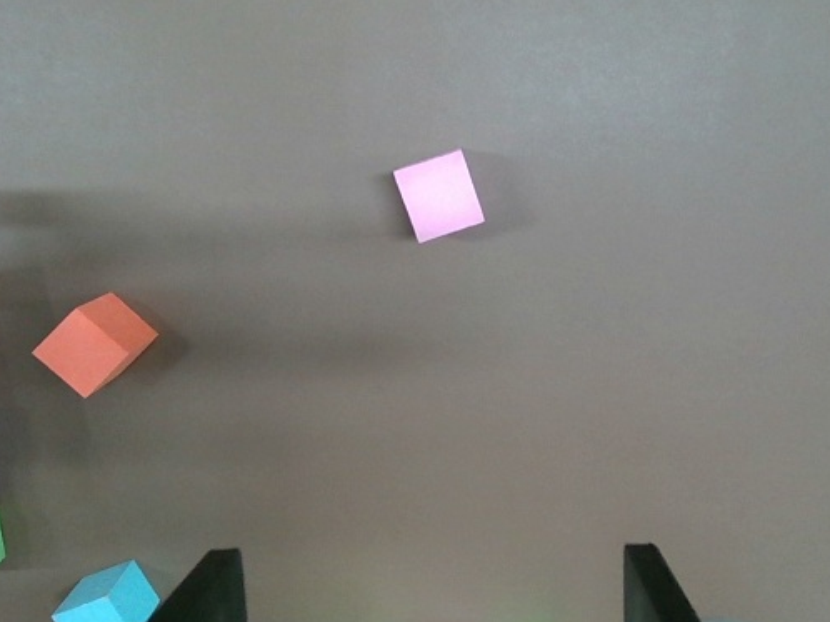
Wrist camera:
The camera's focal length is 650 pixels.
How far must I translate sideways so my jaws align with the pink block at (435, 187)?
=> left by 2.1 centimetres
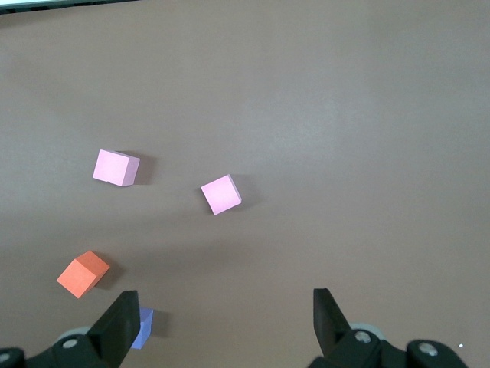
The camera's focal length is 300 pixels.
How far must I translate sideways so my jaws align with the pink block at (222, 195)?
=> left by 3.4 centimetres
